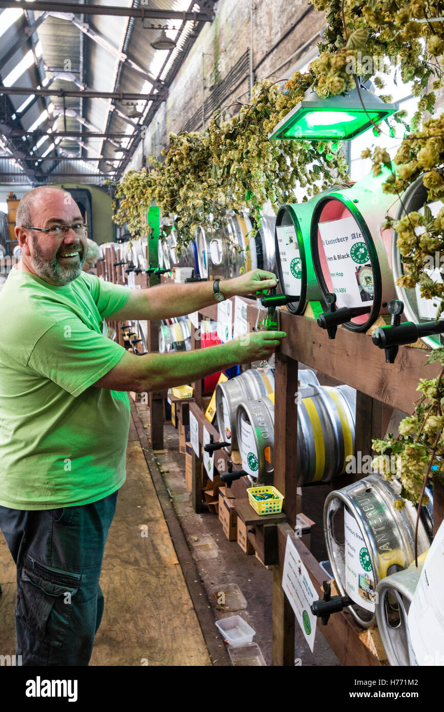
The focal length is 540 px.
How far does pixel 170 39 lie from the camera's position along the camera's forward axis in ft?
24.3

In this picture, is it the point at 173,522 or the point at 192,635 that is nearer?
the point at 192,635

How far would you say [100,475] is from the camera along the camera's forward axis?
6.20ft

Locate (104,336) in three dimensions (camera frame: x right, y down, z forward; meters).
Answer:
(-0.37, -0.06, 1.72)

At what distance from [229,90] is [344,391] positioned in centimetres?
494

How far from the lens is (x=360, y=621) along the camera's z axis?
1382mm

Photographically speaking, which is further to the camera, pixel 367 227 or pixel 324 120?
pixel 324 120

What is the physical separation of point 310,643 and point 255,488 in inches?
20.5

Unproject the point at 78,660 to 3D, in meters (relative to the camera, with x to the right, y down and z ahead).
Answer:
(-0.49, 1.05, 1.87)

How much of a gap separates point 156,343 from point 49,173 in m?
16.2

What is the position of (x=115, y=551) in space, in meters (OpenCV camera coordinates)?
(-0.62, 1.13, 3.15)

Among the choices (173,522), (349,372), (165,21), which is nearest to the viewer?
(349,372)

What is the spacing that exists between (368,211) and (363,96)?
0.29 metres

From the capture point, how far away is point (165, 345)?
15.2 feet

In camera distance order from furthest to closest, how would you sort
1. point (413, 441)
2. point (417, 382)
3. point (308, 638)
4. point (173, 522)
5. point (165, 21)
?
point (165, 21)
point (173, 522)
point (308, 638)
point (417, 382)
point (413, 441)

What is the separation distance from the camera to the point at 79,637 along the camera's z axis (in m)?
1.85

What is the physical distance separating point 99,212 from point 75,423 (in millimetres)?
18526

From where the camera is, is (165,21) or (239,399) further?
(165,21)

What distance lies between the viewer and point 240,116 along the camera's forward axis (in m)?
1.98

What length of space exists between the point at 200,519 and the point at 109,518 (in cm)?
187

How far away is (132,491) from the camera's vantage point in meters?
3.92

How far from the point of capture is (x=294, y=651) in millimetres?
2033

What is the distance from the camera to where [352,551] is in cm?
138
